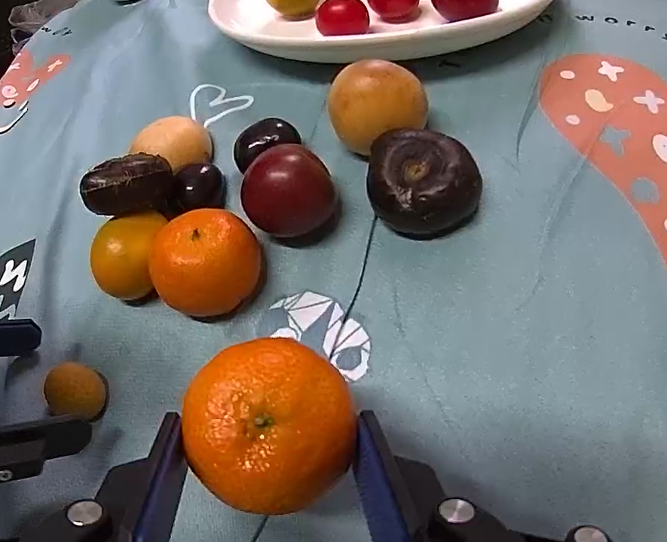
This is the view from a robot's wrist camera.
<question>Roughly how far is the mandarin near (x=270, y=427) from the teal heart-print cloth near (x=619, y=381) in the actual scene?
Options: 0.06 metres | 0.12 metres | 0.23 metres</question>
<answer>0.12 metres</answer>
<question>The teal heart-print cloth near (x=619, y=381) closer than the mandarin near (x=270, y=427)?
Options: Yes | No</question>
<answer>No</answer>
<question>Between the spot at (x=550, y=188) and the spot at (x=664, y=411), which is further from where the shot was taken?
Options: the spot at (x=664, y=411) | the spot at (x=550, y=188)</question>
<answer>the spot at (x=550, y=188)</answer>
